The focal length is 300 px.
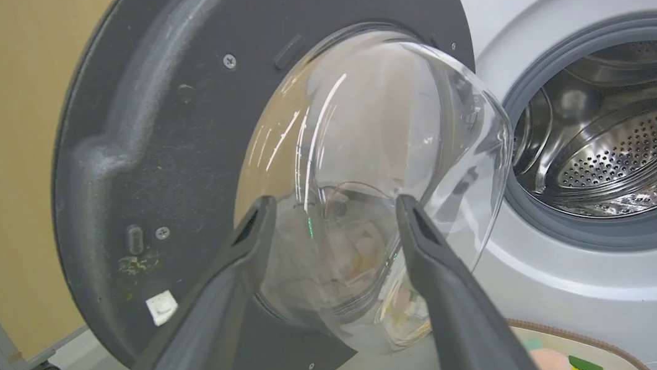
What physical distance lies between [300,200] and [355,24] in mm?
141

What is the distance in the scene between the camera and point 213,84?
0.177 metres

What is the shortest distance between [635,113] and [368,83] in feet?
2.591

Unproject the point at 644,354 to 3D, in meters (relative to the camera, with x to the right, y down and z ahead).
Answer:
(0.537, 0.290, 0.460)

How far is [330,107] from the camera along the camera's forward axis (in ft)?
0.695

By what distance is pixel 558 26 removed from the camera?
15.13 inches

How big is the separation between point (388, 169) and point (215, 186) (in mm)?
127

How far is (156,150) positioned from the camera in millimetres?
168

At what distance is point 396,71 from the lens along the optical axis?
236mm

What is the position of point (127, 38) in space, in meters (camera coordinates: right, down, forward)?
(-0.108, -0.079, 0.164)

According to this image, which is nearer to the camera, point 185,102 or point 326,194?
point 185,102

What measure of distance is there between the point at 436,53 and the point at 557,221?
1.306ft

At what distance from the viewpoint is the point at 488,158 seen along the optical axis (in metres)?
0.291

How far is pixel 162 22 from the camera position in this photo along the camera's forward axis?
166mm

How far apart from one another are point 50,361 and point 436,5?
0.931 m

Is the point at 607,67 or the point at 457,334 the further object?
the point at 607,67

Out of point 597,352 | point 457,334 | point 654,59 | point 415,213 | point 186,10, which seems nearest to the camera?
point 457,334

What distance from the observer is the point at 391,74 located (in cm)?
23.3

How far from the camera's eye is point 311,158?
0.689 feet

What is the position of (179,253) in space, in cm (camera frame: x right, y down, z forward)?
(-9.3, 4.3, 19.4)

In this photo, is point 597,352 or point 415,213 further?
point 597,352

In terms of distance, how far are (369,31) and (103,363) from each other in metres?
0.855

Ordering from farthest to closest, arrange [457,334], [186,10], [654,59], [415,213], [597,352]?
[654,59] > [597,352] > [186,10] > [415,213] > [457,334]
